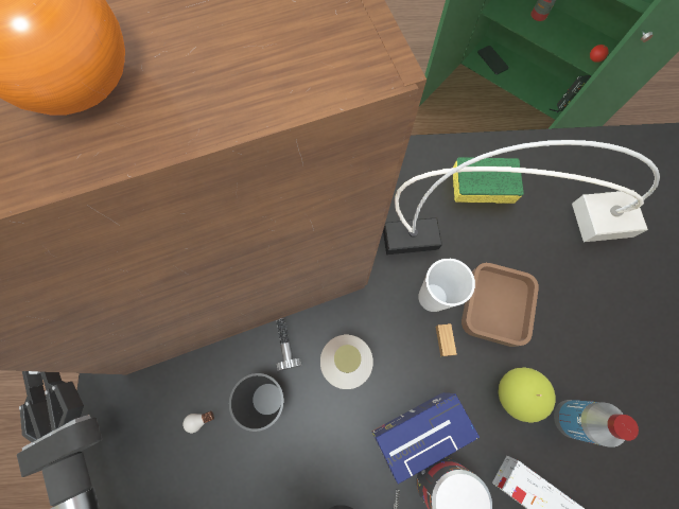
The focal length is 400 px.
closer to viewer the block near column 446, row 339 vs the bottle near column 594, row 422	bottle
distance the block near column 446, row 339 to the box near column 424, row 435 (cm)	15.4
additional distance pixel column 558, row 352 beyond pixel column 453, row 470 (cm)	14.6
